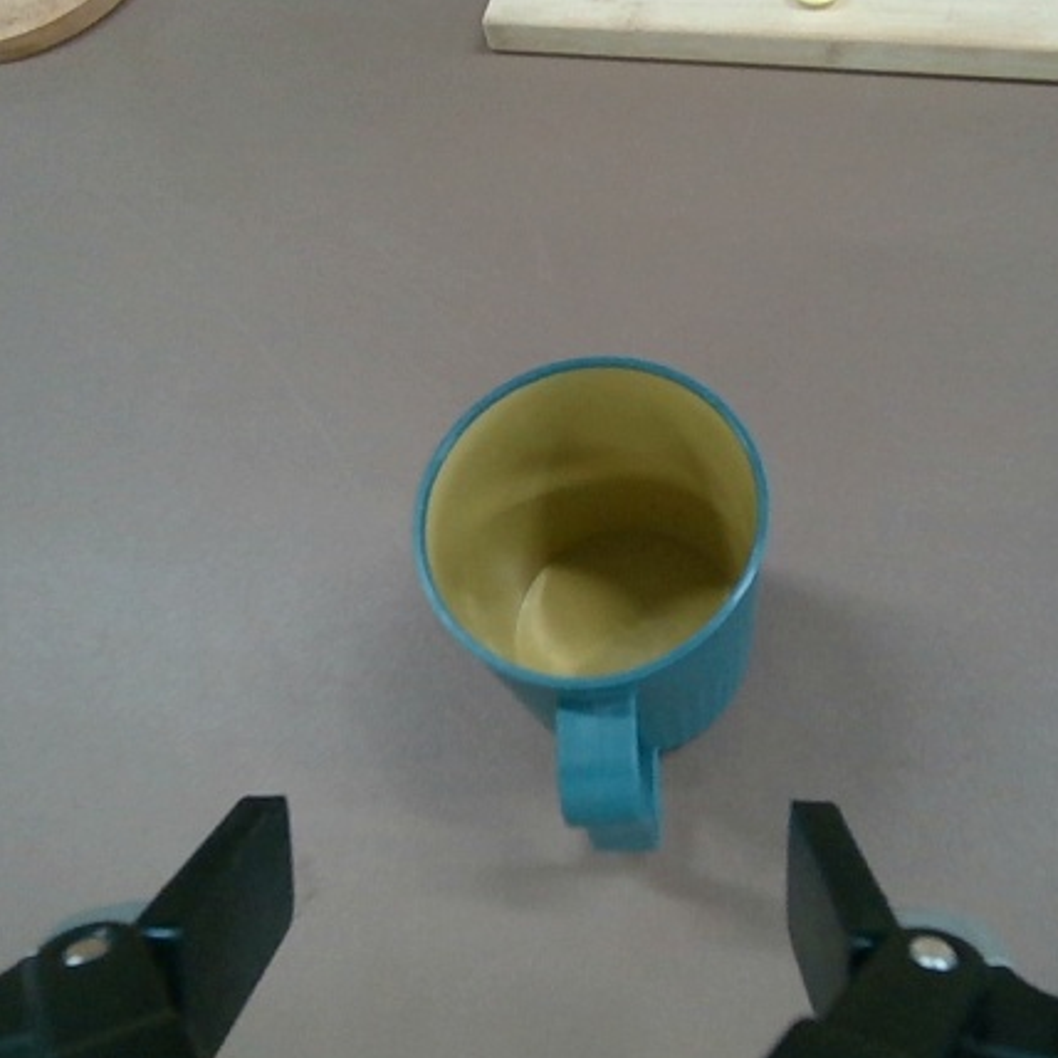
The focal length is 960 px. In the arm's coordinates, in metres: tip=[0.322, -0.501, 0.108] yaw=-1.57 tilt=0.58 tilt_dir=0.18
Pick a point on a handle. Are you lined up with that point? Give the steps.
Handle: pixel (601, 770)
Spot straight below the gripper: (615, 917)
Offset right in the picture ~ 0.007 m
Offset up in the picture ~ 0.024 m
Picture right, in the arm's axes = (cos(yaw), sin(yaw)) = (cos(-1.57), sin(-1.57)) = (0.001, -1.000)
Picture up, in the arm's axes = (-sin(yaw), cos(yaw)) = (1.000, 0.001)
Move = offset right * picture right + offset up * picture up = 0.007 * (0.001, -1.000) + 0.024 * (1.000, 0.001) = (0.024, -0.007) m
Target = tip + move = (0.322, -0.501) + (0.024, -0.007) = (0.346, -0.508) m
Distance to move = sqrt(0.024**2 + (-0.007)**2) = 0.025 m
Lined up (within 0.02 m)? 0.025 >= 0.02, so no
